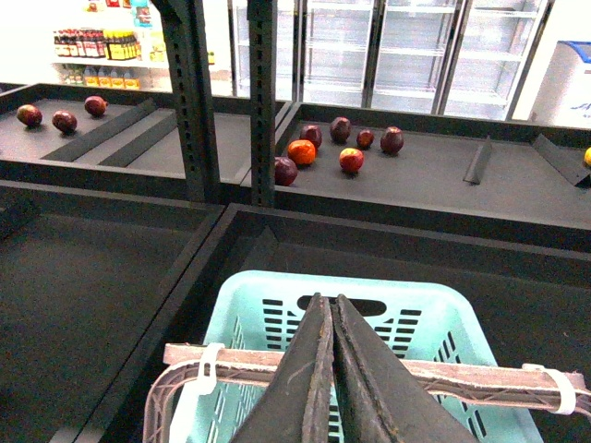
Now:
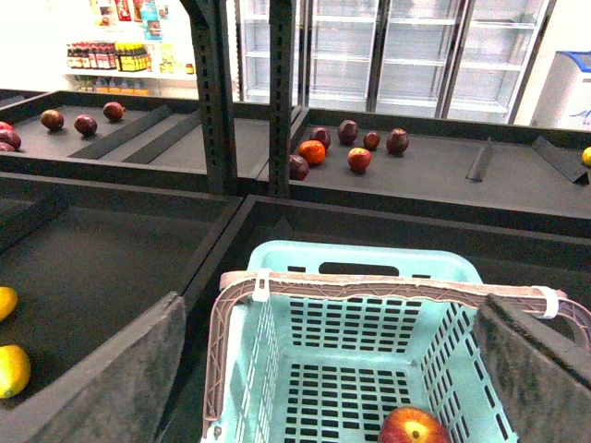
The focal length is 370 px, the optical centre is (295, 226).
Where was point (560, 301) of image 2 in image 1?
[577, 394]
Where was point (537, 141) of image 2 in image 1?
[538, 139]
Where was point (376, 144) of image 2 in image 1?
[369, 143]
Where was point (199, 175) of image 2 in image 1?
[179, 180]
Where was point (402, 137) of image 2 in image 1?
[396, 135]
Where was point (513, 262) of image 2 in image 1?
[512, 278]
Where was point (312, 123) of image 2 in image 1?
[304, 118]
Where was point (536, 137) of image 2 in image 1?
[537, 134]
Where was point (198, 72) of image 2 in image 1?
[172, 72]
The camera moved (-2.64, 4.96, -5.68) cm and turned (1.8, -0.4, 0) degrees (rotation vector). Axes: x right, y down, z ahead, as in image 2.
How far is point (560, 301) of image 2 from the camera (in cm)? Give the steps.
Same point in image 1: (577, 394)
Lens distortion: small
Without the rotation = (577, 394) rotated by (-1.8, 0.4, 0) degrees = (585, 409)
Shift in y = 409 - 301 = 108 px
Pixels from centre = 409 - 226 = 183 px
Depth = (focal length * move down - pixels from centre * move ahead) / shift = (370 * 4.96 - 183 * (-5.68)) / 108 = (1835.2 - (-1039.44)) / 108 = 2874.64 / 108 = 26.6 cm
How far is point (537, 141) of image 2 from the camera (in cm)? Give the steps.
Same point in image 1: (538, 139)
Lens distortion: small
Without the rotation = (538, 139) rotated by (-1.8, 0.4, 0) degrees = (540, 151)
Shift in y = 151 - 141 = 10 px
Pixels from centre = 151 - 226 = -75 px
Depth = (focal length * move down - pixels from centre * move ahead) / shift = (370 * 4.96 - (-75) * (-5.68)) / 10 = (1835.2 - 426) / 10 = 1409.2 / 10 = 140.9 cm
